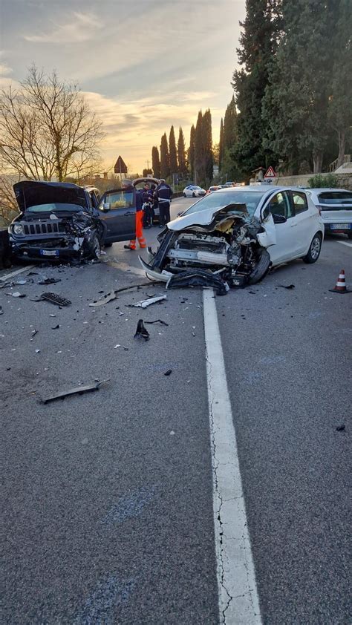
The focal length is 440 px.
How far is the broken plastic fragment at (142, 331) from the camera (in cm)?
545.3
